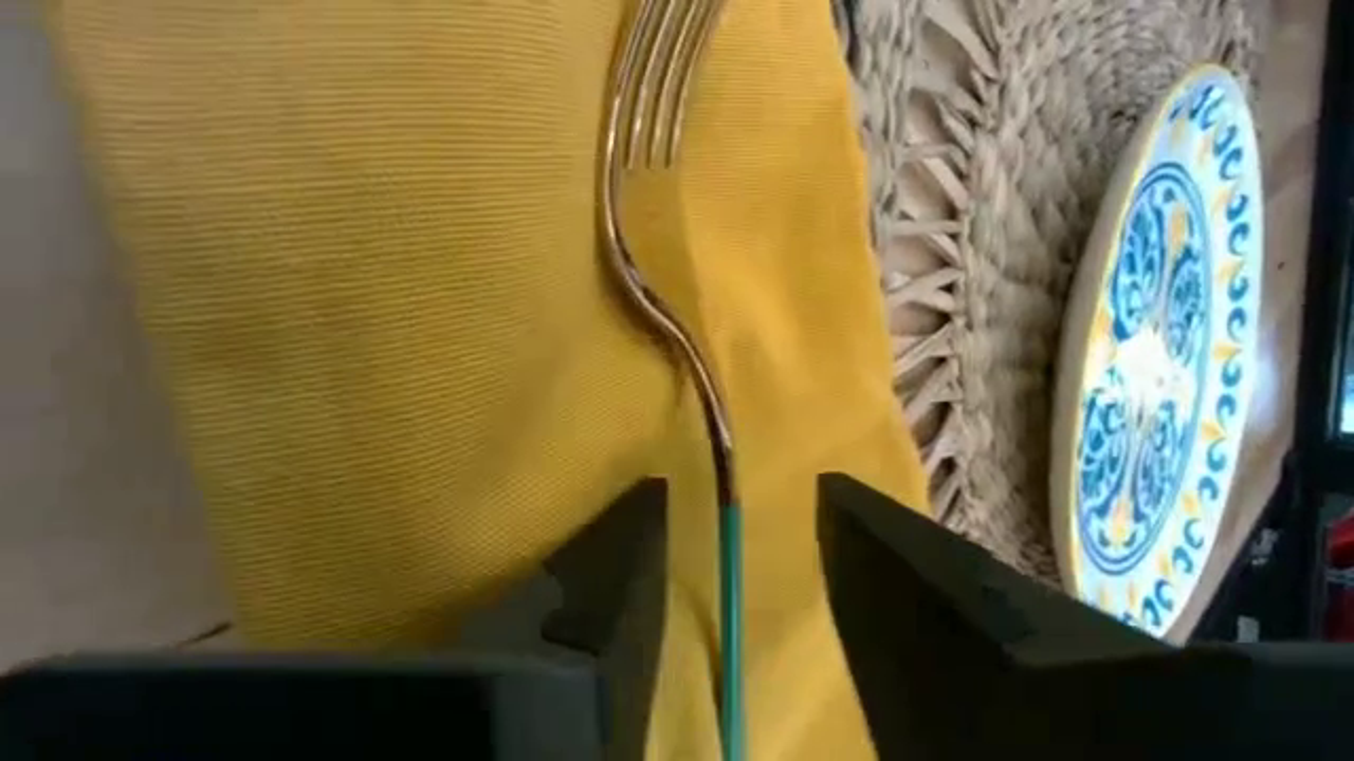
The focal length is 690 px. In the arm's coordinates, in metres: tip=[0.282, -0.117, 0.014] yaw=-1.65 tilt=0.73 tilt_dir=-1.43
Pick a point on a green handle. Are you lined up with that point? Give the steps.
Green handle: pixel (730, 614)
Going straight down, the gripper lands at: (725, 499)
Error right in the image: about 0.001 m
Error up in the image: about -0.021 m
Image right, in the arm's axes = (cos(yaw), sin(yaw)) = (cos(-1.65), sin(-1.65)) = (-0.079, -0.997)
Image up, in the arm's axes = (-sin(yaw), cos(yaw)) = (0.997, -0.079)
Move = error right * image right + error up * image up = 0.001 * (-0.079, -0.997) + (-0.021) * (0.997, -0.079) = (-0.021, 0.001) m
New position = tip + move = (0.282, -0.117) + (-0.021, 0.001) = (0.261, -0.116) m
Length of the move = sqrt((-0.021)^2 + 0.001^2) = 0.021 m
Lined up (within 0.02 m)? 0.021 >= 0.02, so no
